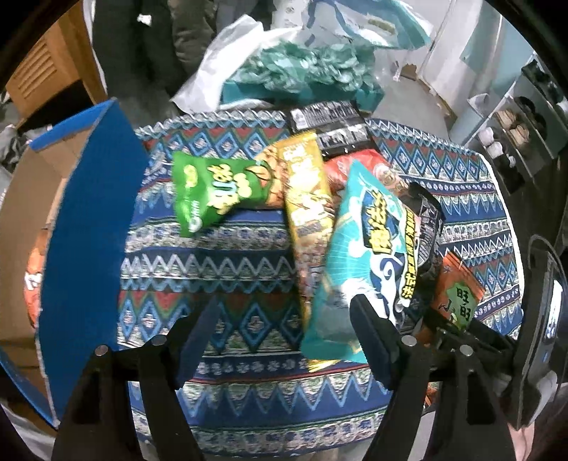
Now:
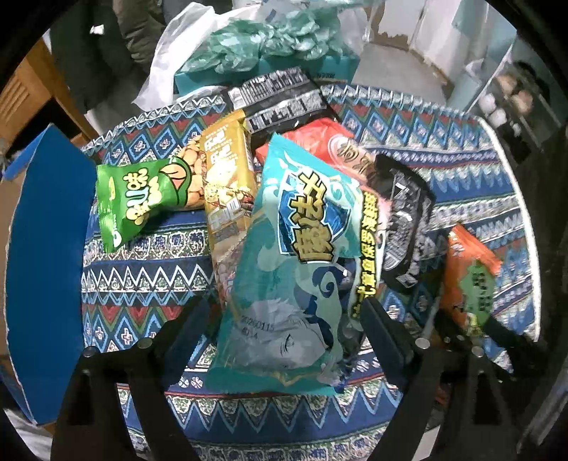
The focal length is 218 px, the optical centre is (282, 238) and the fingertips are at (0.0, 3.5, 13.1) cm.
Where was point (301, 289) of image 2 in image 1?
[373, 273]
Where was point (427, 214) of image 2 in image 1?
[440, 230]
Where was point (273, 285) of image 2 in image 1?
[359, 267]
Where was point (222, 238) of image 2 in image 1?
[306, 233]
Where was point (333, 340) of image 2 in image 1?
[389, 313]
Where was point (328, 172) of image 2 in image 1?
[385, 192]
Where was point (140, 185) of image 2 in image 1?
[225, 178]
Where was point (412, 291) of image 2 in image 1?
[429, 287]
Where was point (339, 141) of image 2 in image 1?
[382, 168]
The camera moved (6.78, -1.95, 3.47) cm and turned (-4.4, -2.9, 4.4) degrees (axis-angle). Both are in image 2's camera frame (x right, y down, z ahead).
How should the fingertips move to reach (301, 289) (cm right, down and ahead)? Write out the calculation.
In image 1: (373, 273)
Lens distortion: too large to triangulate
Estimated depth ≈ 11.5 cm
Right of the camera = (x − centre x) × depth ÷ focal length = (301 − 282) × 11.5 ÷ 218 = 1.0 cm
Down from the camera = (y − centre y) × depth ÷ focal length = (289 − 238) × 11.5 ÷ 218 = 2.7 cm
Offset = (right, down, depth) − fingertips = (1.0, 2.7, 11.5) − (0.0, 3.5, 13.1) = (1.0, -0.8, -1.6) cm
Would the fingertips close on that exact spot? maybe
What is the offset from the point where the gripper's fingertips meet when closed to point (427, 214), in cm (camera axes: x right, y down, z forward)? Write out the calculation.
In image 1: (440, 230)
Lens distortion: too large to triangulate
Estimated depth ≈ 16.7 cm
Right of the camera ≈ 13.2 cm
Down from the camera ≈ -2.2 cm
Offset = (right, down, depth) − fingertips = (13.2, -2.2, 16.7) − (0.0, 3.5, 13.1) = (13.2, -5.7, 3.6) cm
Would the fingertips close on that exact spot? no
